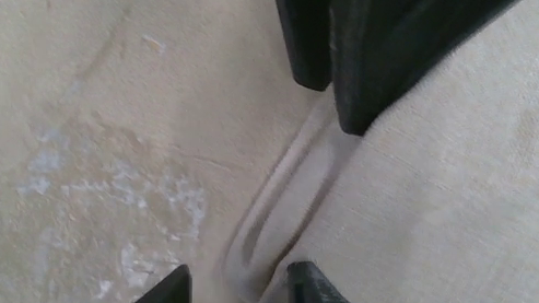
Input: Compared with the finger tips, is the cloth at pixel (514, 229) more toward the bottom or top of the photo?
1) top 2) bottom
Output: 1
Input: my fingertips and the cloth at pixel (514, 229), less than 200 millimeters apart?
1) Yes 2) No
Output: 1
